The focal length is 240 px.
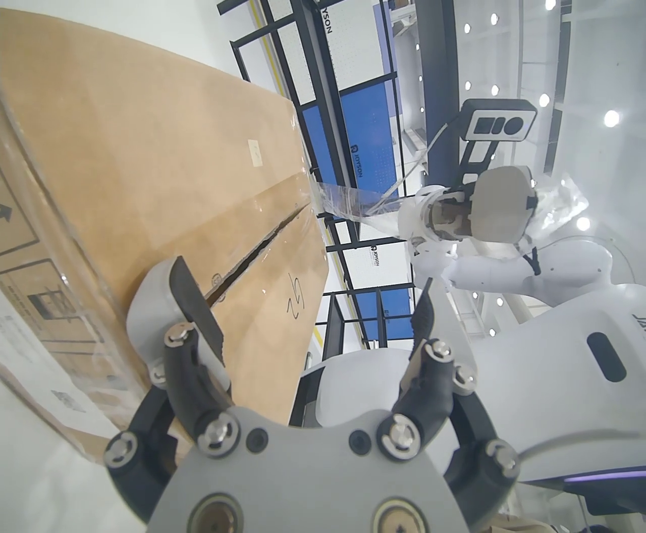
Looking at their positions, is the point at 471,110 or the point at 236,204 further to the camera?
the point at 471,110

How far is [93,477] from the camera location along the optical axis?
0.178 m

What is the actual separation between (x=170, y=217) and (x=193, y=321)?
0.057m

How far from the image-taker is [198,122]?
144 millimetres

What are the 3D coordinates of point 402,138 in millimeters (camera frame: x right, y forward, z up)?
(1079, 2721, 1521)

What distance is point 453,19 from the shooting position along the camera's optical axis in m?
0.509

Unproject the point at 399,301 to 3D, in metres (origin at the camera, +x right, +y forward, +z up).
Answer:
(1.267, 3.354, -0.430)

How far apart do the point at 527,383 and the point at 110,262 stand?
472 millimetres

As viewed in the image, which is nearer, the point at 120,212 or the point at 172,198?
the point at 120,212

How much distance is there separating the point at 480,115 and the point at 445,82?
21.86 inches

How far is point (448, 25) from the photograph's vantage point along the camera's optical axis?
0.519 meters

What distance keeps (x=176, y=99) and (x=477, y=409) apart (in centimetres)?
19.4

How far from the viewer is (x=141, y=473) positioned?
0.057m

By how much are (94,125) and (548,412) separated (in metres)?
0.493

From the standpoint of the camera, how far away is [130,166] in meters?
0.096

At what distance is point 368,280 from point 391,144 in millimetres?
1932

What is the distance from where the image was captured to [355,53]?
2.219m

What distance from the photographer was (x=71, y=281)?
0.246 feet

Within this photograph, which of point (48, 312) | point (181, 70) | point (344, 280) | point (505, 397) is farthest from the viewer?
point (344, 280)

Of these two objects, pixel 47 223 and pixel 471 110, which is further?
pixel 471 110

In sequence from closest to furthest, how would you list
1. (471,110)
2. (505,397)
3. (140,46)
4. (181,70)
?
(140,46)
(181,70)
(471,110)
(505,397)

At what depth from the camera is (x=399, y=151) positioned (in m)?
2.716

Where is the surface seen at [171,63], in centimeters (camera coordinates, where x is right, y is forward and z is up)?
(-7.7, 12.7, 11.6)
